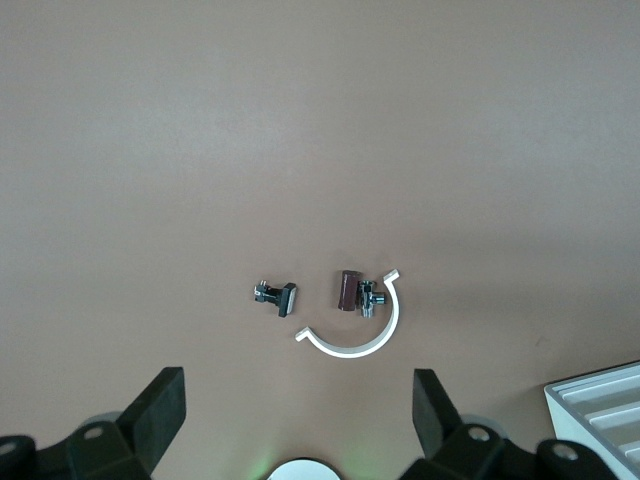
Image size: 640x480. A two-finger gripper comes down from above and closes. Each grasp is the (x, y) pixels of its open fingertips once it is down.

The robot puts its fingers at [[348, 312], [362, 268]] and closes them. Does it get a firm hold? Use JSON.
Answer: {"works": true}

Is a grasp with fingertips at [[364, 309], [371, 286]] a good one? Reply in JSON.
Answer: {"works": false, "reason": "too_narrow"}

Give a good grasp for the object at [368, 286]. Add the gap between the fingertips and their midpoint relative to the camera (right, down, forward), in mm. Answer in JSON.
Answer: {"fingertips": [[341, 314], [370, 271]], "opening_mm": 87, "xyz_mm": [53, 80, 632]}

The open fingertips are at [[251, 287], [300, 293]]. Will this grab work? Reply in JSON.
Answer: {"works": true}

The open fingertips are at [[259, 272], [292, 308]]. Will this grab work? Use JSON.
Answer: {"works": false, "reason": "slips"}

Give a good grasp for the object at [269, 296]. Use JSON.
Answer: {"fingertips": [[279, 272], [283, 324]]}

